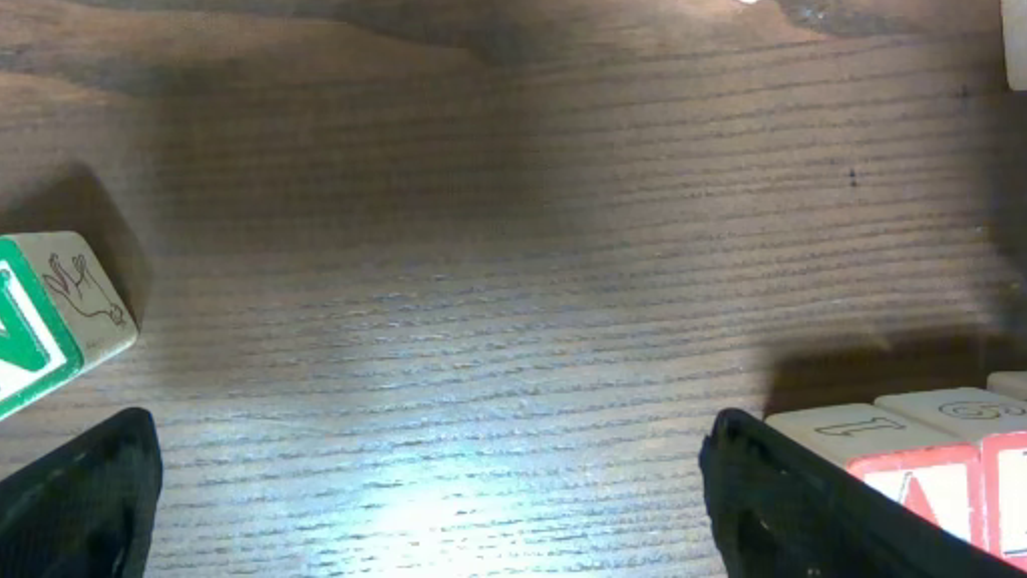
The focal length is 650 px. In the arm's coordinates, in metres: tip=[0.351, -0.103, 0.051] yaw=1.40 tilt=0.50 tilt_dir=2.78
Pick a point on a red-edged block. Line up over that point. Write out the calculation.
Red-edged block: at (1011, 426)
Spot straight below the gripper: (393, 368)
Error right in the picture ≈ 0.133 m
Error up in the picture ≈ -0.008 m
Picture right, in the arm's axes = (cos(yaw), sin(yaw)) = (cos(1.40), sin(1.40)) = (0.170, 0.985)
Picture up, in the arm's axes = (-sin(yaw), cos(yaw)) = (-0.985, 0.170)
Move = error right * picture right + error up * picture up = 0.133 * (0.170, 0.985) + (-0.008) * (-0.985, 0.170) = (0.030, 0.130) m
Goal = tip + move = (0.351, -0.103) + (0.030, 0.130) = (0.381, 0.027) m
Length of the move = sqrt(0.030^2 + 0.130^2) = 0.133 m
Already lined up (within 0.02 m)? 0.133 >= 0.02, so no
